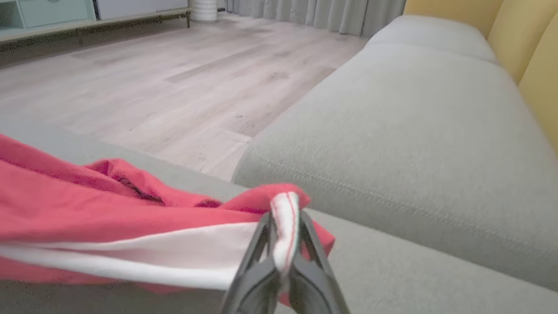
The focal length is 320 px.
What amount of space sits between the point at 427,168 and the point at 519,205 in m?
0.13

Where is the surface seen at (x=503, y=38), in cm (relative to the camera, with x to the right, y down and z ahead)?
(107.8, -56.9, 157.7)

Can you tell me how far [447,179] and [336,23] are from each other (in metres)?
3.20

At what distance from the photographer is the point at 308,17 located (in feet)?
11.39

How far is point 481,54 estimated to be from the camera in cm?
130.6

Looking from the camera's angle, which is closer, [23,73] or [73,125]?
[73,125]

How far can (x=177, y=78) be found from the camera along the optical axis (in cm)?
179.6

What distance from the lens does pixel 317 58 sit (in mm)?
2390

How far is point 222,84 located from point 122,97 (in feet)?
1.65

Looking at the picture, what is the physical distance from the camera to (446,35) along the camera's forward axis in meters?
1.59

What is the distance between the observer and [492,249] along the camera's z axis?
404mm

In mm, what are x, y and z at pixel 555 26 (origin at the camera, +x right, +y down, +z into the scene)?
(884, -419, 1041)

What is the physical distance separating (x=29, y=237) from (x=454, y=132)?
2.064ft

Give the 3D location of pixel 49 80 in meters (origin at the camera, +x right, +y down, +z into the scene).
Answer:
(-1.139, -0.380, 1.627)

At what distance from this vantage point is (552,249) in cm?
39.3

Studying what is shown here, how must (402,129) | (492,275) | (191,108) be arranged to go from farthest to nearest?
(191,108) > (402,129) > (492,275)

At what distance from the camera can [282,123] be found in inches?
23.80

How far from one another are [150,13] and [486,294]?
107.22 inches

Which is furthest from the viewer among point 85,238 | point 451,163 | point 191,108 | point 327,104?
point 191,108

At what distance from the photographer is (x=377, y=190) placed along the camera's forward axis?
18.16 inches

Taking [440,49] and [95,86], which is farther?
[95,86]

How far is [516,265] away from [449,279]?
0.609 feet

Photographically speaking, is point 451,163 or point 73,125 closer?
point 451,163
